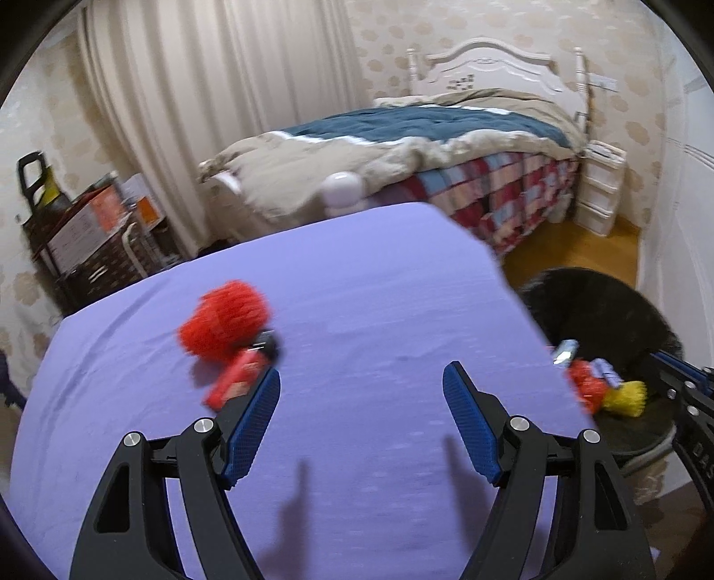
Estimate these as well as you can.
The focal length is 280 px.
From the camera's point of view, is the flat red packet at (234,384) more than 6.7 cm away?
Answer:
Yes
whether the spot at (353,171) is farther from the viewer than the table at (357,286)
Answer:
Yes
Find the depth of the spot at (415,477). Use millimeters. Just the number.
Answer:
115
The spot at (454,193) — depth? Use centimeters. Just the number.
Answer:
54.2
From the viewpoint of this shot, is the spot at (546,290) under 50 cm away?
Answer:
Yes
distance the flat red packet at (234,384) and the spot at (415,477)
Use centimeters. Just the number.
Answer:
12.1
